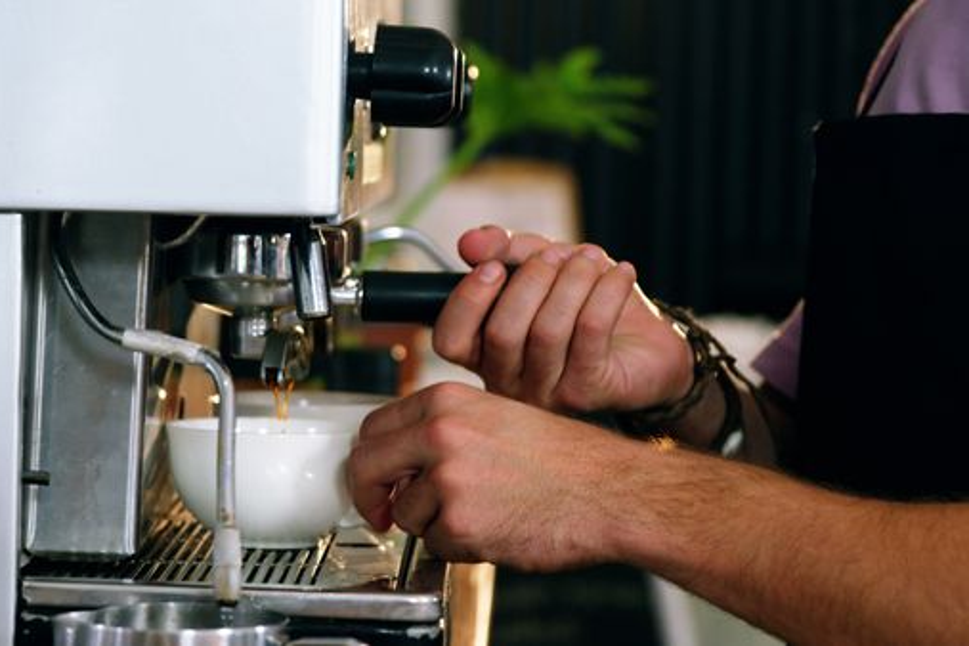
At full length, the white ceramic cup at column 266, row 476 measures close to 0.10 metres.
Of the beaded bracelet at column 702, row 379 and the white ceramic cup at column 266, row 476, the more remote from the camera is the beaded bracelet.
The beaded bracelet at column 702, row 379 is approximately 0.07 metres in width.
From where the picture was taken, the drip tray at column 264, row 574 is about 1.35 metres away.
